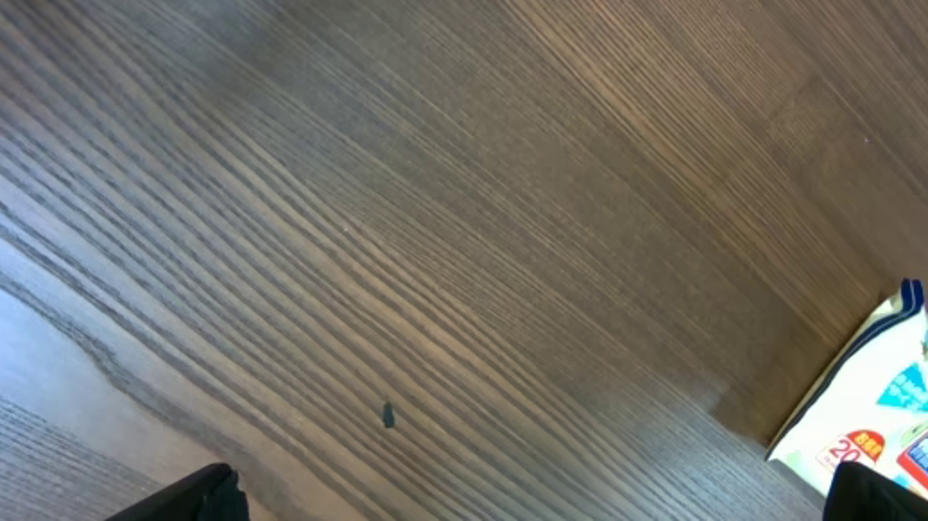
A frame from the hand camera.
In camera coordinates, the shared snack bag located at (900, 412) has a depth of 34.5 centimetres.
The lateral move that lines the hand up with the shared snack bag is 21.8 centimetres to the right.
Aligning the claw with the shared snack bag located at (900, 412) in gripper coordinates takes 21.8 centimetres to the right and 14.5 centimetres down.
